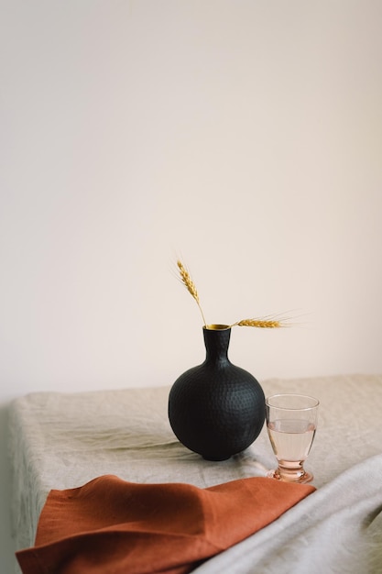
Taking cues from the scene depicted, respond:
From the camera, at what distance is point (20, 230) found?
58.9 inches

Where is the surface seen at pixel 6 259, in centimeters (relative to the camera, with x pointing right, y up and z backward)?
(-41, 6, -150)

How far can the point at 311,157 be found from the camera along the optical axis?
1.67 m

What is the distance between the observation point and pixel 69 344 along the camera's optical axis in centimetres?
157

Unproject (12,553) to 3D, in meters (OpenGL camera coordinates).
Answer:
(-0.41, -0.62, -1.55)

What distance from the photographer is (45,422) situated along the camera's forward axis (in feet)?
4.34

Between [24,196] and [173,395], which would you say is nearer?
[173,395]

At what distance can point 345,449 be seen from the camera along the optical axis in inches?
46.8

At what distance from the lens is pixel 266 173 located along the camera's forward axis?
1.64 m

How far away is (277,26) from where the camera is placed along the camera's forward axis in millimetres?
1596

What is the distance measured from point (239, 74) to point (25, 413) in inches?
36.1

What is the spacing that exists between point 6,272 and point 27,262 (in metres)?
0.05

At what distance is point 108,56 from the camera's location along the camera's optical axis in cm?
150

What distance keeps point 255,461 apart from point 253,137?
2.71 ft

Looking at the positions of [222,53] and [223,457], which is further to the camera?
[222,53]

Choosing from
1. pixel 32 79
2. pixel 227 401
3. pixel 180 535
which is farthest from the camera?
pixel 32 79

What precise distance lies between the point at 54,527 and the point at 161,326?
2.65 feet

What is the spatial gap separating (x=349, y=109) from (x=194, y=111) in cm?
41

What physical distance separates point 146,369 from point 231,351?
0.72ft

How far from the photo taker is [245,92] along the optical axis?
1.60m

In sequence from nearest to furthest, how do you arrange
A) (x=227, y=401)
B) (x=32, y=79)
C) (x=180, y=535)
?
(x=180, y=535) → (x=227, y=401) → (x=32, y=79)

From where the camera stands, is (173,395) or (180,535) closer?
(180,535)

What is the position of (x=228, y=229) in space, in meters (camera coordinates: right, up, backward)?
(0.09, 0.14, -1.63)
